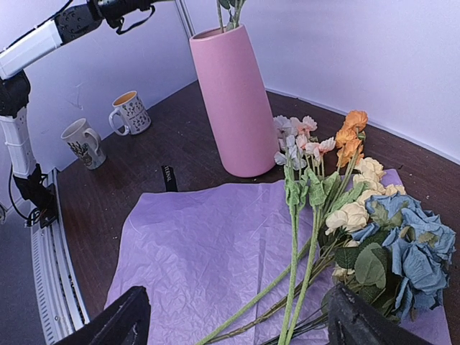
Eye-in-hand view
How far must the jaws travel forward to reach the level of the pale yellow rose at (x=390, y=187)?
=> 236mm
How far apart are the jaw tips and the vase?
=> 320mm
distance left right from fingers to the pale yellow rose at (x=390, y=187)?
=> right: 250mm
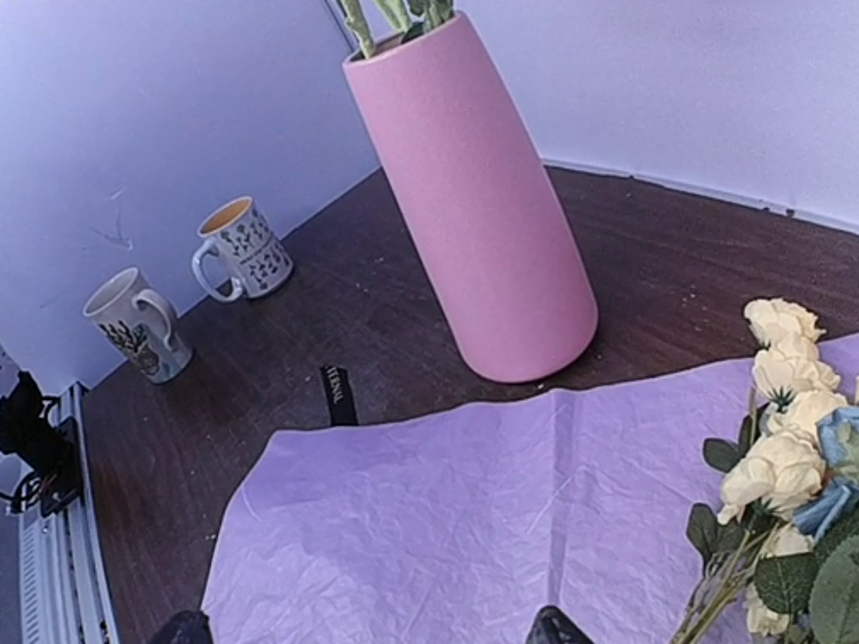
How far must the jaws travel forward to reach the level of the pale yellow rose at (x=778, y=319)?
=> 234mm
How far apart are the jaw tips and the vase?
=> 306mm
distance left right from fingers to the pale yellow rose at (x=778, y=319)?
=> right: 282mm
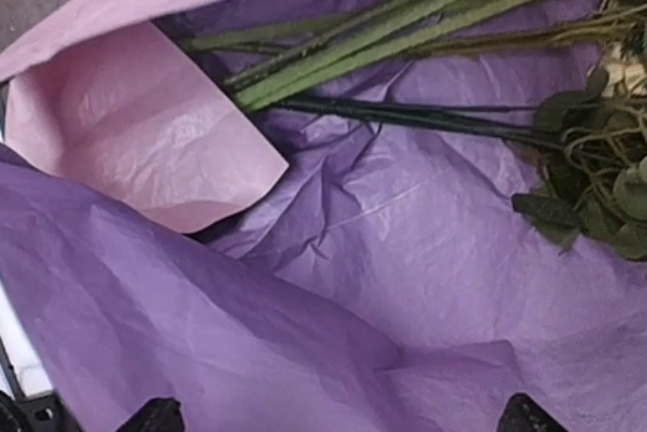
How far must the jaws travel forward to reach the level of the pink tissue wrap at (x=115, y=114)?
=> 133mm
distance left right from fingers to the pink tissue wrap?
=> left: 97mm
